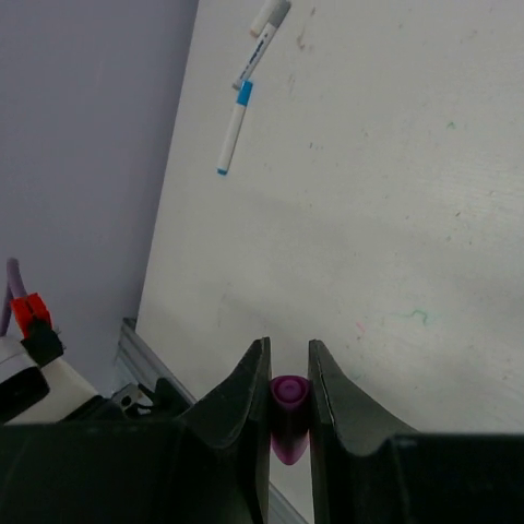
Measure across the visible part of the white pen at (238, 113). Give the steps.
Physical span ≈ 12.1 cm
Edge pixels: (220, 174), (248, 81)
Span in the image = √((248 − 220)² + (174 − 81)²) = 97 px
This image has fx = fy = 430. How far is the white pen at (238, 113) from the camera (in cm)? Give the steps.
Distance = focal length × physical span / span in the image = 430 × 12.1 / 97 = 53.6 cm
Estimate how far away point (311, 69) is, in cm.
45.2
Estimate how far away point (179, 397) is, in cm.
59.0
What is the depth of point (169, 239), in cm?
68.0
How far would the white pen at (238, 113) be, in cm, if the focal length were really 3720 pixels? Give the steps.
Distance = focal length × physical span / span in the image = 3720 × 12.1 / 97 = 464.0 cm
